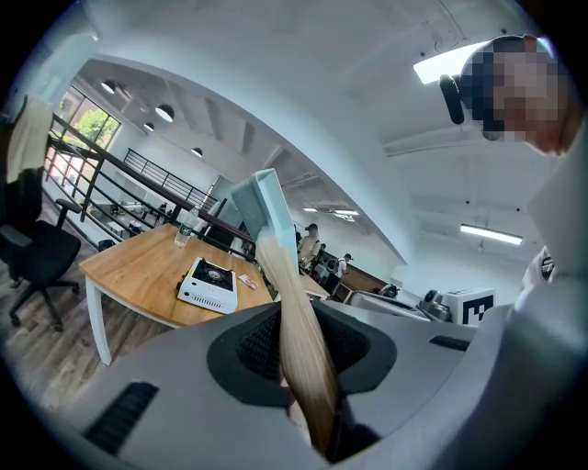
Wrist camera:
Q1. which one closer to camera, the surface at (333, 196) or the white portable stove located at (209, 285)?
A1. It looks like the white portable stove located at (209, 285) is nearer.

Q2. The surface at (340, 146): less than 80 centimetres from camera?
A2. No.

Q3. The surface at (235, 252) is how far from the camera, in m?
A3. It's roughly 1.447 metres from the lens.

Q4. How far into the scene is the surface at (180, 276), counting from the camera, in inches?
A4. I'd say 22.7 inches.

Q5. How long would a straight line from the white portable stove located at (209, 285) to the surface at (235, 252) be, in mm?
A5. approx 933 millimetres

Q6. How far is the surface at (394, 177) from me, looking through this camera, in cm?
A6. 225.7 centimetres or so.

